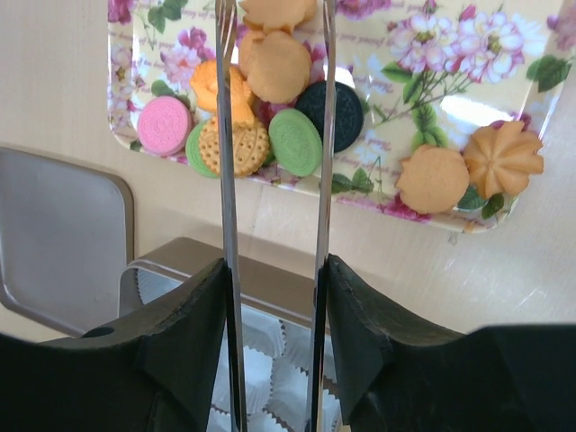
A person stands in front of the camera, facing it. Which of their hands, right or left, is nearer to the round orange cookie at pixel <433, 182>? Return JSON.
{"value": "left"}
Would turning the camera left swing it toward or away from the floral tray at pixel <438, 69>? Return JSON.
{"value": "away from"}
